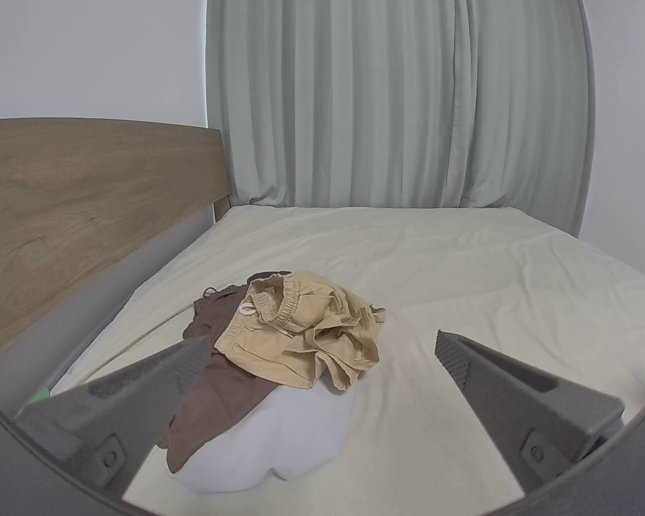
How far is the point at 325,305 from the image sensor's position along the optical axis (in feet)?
1.457

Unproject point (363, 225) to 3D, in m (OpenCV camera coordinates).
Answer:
(0.194, -0.152, 1.143)

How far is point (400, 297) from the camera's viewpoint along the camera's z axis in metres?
0.630

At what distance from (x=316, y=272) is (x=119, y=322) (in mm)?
552

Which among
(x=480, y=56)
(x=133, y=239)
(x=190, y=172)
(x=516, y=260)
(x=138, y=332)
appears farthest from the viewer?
(x=480, y=56)

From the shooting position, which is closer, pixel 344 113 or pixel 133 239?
pixel 133 239

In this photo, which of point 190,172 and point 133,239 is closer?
point 133,239

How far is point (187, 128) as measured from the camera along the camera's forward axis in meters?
0.882

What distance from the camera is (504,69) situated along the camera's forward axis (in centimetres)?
102.5

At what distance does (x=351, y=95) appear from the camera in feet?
3.903

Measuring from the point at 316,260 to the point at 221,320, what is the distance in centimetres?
41.6

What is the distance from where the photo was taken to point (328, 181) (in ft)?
4.604

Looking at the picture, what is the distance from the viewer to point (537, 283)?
0.622 meters

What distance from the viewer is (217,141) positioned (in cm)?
118.1

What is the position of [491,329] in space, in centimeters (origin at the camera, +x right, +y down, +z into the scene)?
(39.1, 17.8, 49.7)

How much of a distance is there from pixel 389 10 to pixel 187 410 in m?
1.842

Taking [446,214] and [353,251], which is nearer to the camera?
[353,251]

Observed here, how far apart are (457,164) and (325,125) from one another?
34.01 inches

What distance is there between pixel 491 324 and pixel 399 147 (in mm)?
1150

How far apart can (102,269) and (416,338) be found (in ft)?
2.514

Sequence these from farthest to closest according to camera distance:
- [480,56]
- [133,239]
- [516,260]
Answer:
[480,56]
[516,260]
[133,239]

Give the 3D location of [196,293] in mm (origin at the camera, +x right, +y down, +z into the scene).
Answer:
(-331, 100, 604)

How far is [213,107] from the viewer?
113.1cm
